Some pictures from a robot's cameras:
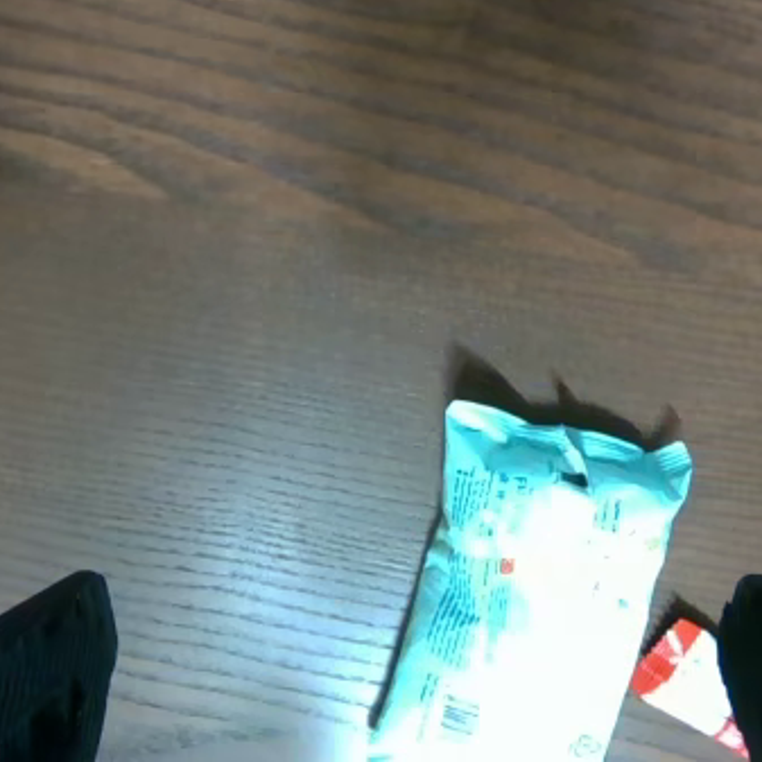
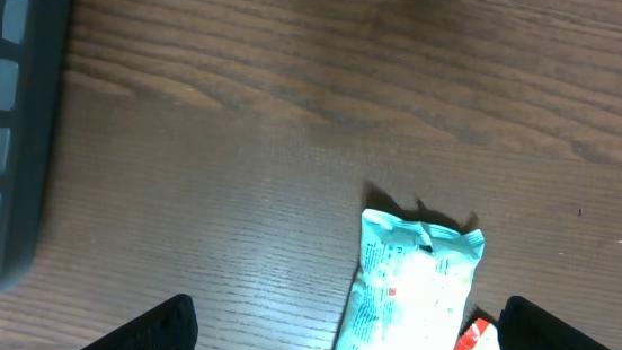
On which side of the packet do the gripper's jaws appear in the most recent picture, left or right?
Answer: left
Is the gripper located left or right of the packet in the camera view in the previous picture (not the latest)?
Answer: left
